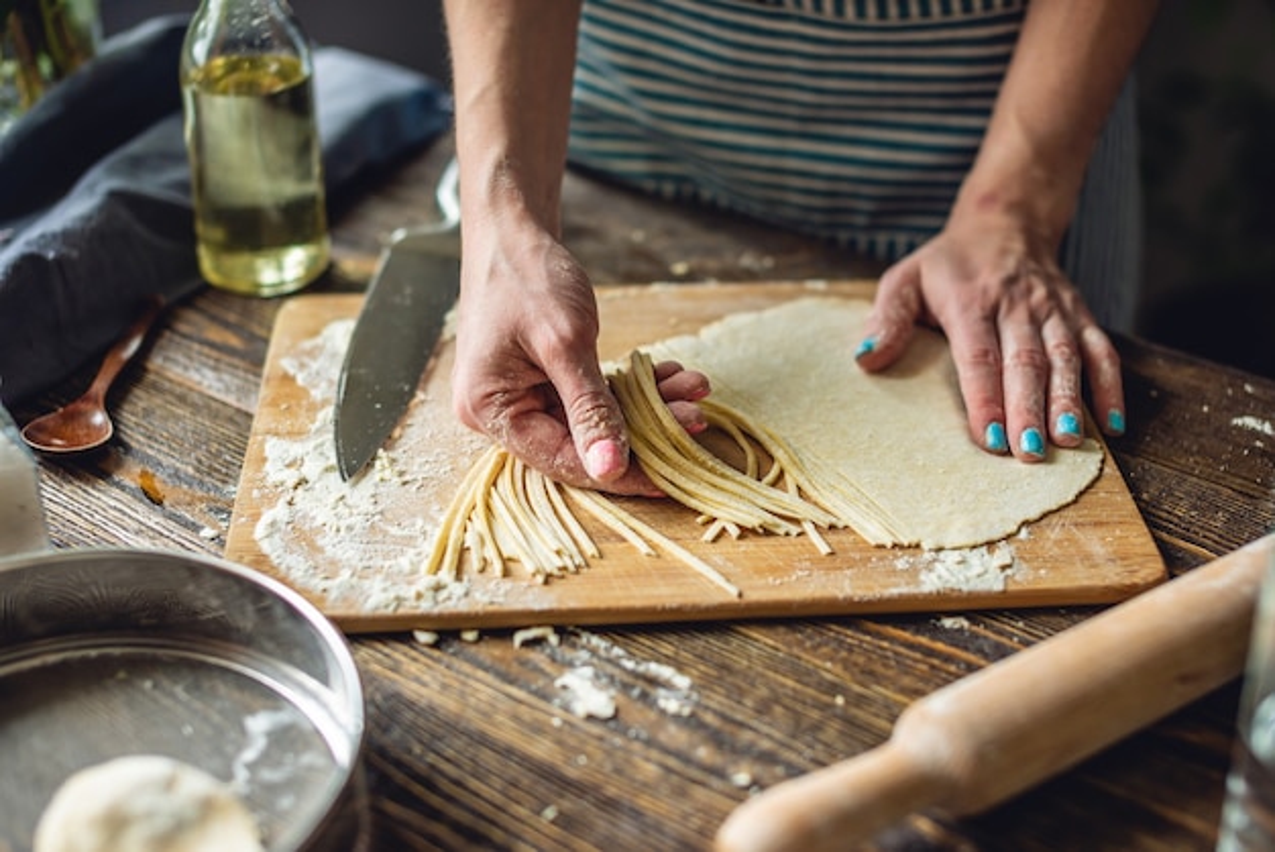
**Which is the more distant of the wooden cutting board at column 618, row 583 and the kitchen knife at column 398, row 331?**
The kitchen knife

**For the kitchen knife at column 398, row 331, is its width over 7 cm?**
No

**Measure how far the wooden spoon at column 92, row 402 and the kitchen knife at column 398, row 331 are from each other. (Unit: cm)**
16.0 cm

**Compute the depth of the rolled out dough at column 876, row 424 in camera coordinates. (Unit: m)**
1.002 m

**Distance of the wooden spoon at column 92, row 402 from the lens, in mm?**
1015 mm

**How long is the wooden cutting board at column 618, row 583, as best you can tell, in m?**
0.417 m

